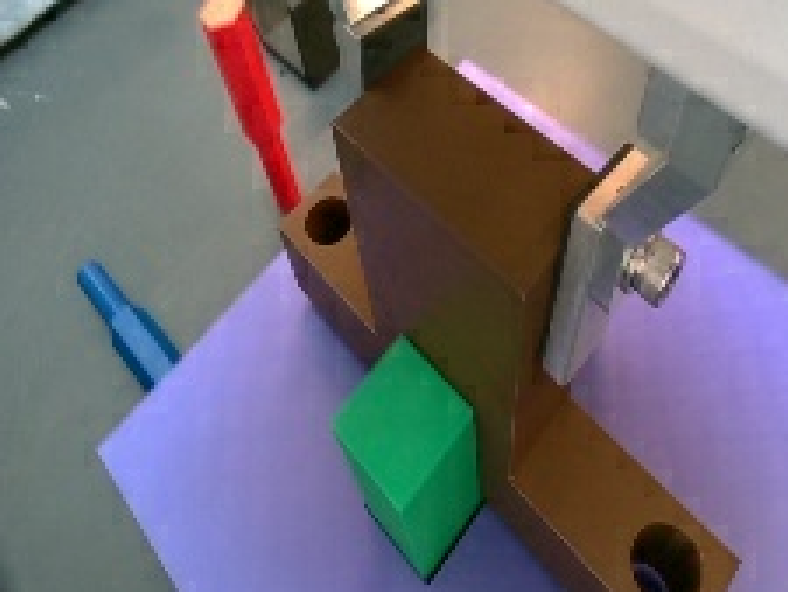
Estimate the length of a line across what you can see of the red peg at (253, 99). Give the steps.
Actual size ≈ 1.7 cm
Edges: (237, 106), (270, 93)
Size in the image = √((270 − 237)² + (106 − 93)²) = 35 px
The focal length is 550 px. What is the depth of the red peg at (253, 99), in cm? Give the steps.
Distance from the camera = focal length × actual size ÷ size in the image = 550 × 1.7 ÷ 35 = 26.7 cm
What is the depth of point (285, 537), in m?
0.204
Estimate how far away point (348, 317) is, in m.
0.222
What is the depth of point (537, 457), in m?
0.184
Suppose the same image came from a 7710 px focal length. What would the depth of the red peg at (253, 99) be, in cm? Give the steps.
Distance from the camera = focal length × actual size ÷ size in the image = 7710 × 1.7 ÷ 35 = 374.5 cm
